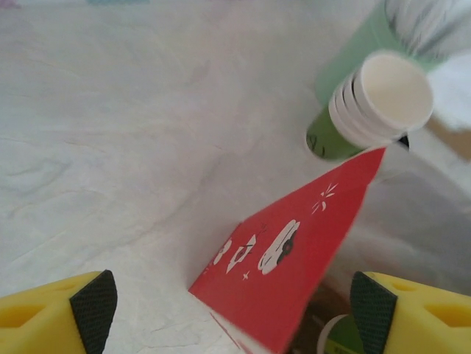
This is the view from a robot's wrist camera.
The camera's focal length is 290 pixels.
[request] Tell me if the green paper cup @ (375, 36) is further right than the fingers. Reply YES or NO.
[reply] YES.
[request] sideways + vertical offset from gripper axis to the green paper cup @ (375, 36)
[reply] 16.8 cm right, then 7.4 cm up.
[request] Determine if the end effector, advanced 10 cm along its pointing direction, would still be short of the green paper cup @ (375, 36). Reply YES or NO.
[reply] YES.
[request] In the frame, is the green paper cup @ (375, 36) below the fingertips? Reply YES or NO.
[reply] NO.
